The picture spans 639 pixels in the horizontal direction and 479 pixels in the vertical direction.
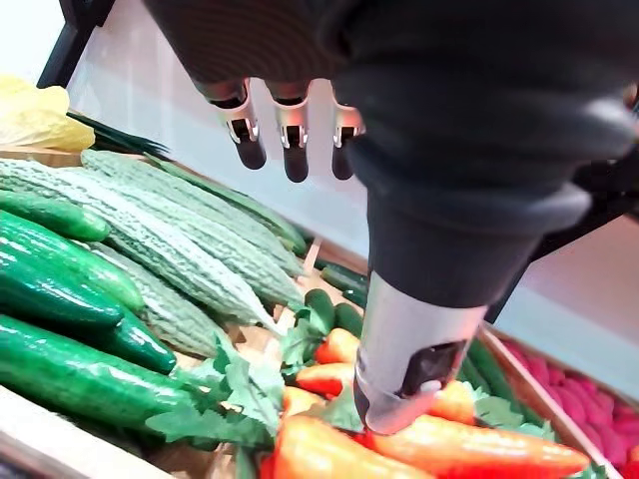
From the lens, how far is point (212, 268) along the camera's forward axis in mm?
296

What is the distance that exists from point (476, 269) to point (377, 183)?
28mm

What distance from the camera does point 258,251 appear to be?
370mm

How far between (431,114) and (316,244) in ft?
2.212

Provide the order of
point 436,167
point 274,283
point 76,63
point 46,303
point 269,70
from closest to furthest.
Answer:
1. point 436,167
2. point 269,70
3. point 46,303
4. point 274,283
5. point 76,63

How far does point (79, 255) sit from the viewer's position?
22.0cm

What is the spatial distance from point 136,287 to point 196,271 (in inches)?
2.18

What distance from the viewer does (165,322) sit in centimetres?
25.5

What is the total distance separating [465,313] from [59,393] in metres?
0.196

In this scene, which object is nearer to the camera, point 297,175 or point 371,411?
point 371,411

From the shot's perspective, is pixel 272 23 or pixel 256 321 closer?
pixel 272 23

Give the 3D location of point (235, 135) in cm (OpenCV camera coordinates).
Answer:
(-5.1, -6.2, 16.6)

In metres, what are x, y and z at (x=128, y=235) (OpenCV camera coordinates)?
(-0.186, -0.013, 0.284)

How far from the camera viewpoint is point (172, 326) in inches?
10.07

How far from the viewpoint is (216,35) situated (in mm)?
74

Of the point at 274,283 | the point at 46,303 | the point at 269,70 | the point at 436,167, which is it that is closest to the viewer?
the point at 436,167

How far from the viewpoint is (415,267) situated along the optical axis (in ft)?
0.221

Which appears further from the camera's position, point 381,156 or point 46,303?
point 46,303

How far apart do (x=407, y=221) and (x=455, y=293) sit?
0.82 inches

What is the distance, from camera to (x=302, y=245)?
65.4 cm

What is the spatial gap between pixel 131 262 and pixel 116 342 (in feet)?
0.340

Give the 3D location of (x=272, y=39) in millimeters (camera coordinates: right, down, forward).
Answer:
(-13, -48, 70)

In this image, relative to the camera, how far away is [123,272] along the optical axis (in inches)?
9.37
